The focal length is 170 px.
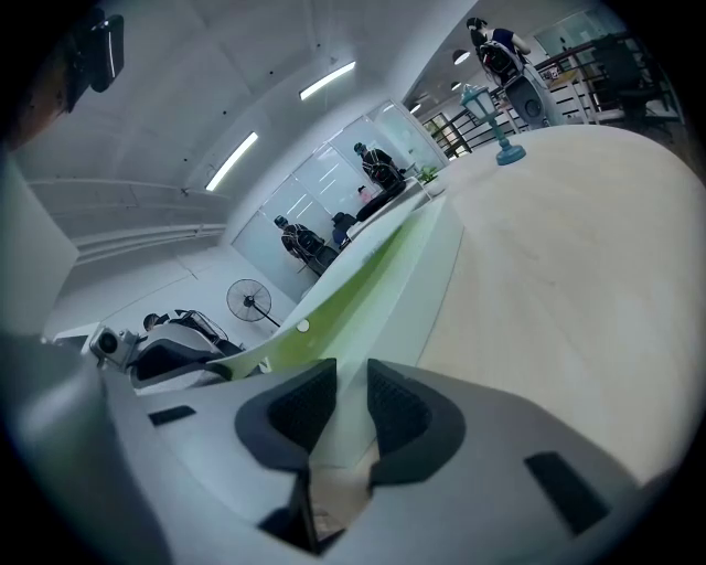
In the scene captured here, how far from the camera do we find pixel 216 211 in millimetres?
3111

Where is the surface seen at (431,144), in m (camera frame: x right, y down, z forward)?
(2.022, -3.429, 3.301)

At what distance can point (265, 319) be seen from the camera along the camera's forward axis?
10.041ft

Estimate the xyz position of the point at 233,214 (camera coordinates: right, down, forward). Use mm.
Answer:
(-2745, -1482, 3221)

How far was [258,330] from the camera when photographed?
2.731m

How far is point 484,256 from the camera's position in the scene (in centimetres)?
15.3

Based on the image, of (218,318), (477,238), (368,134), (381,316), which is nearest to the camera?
(381,316)

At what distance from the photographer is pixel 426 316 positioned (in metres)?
0.139

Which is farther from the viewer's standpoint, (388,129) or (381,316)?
(388,129)

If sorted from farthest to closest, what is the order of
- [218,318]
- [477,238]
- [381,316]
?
[218,318] > [477,238] > [381,316]

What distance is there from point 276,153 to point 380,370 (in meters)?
4.391

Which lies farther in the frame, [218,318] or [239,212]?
[239,212]

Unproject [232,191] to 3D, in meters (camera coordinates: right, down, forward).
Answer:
(-2.735, -1.992, 3.047)

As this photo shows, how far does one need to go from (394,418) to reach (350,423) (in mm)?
49

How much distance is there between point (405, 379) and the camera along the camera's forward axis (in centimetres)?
7.7

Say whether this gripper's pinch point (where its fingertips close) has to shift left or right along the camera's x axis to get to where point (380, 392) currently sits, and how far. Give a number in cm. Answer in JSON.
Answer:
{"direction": "right", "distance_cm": 2.4}

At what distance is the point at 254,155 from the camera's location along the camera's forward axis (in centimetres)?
287.8

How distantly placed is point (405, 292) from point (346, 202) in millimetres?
3800

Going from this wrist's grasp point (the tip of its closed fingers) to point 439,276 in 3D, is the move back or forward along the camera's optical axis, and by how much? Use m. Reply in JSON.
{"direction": "forward", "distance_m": 0.050}

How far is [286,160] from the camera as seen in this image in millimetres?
3081

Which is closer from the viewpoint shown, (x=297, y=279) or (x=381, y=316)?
(x=381, y=316)

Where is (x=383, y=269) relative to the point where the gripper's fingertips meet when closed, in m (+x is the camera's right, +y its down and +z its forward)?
(0.038, -0.062, 0.057)

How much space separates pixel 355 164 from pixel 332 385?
4.147 m

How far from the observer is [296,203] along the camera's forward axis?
339.4 cm

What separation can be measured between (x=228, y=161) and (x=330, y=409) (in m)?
3.334

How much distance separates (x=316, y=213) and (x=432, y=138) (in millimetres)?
3580

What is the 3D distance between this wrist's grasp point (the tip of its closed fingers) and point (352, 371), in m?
0.014
